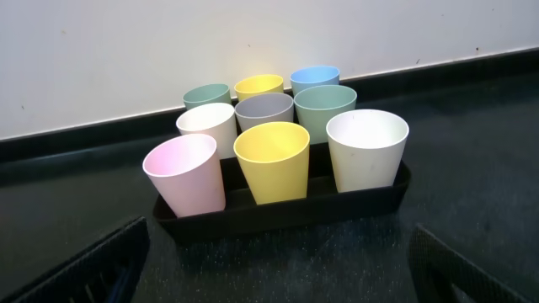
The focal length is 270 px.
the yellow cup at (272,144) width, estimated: 6.8 centimetres
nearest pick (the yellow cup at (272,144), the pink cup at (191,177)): the pink cup
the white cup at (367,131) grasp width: 6.8 centimetres
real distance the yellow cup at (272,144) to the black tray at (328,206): 9.5 centimetres
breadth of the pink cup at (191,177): 6.8 centimetres
